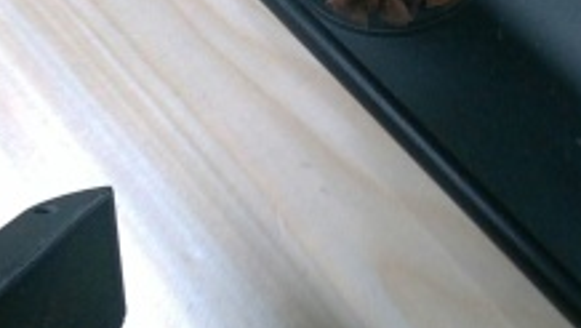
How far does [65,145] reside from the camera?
18.6cm

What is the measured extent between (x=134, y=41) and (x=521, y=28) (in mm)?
124

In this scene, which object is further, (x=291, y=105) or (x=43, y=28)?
(x=43, y=28)

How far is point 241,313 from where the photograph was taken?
0.160 metres

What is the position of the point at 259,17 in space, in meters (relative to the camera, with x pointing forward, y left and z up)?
(0.195, 0.010, 0.049)

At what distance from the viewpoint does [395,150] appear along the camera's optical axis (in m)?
0.172

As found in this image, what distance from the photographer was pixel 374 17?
0.170 metres

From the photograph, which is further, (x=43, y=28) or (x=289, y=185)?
(x=43, y=28)

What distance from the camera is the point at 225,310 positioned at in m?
0.161

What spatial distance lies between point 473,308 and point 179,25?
0.424 ft

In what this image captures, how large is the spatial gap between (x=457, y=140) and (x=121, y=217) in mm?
100

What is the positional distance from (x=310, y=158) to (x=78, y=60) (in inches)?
3.36

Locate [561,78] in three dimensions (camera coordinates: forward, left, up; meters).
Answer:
(0.161, -0.078, 0.025)

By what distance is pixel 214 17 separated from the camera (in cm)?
19.7

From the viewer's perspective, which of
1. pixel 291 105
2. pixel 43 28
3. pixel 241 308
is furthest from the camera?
pixel 43 28

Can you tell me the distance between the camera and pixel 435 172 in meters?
0.160

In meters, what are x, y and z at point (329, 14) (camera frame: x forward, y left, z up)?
(0.177, -0.012, 0.046)

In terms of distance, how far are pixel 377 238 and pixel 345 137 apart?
1.30 inches

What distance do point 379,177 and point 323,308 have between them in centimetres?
4.1

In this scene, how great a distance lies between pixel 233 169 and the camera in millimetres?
176

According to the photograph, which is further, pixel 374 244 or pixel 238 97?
pixel 238 97

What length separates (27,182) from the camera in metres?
0.183

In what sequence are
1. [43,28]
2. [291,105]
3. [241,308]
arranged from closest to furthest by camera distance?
[241,308] < [291,105] < [43,28]
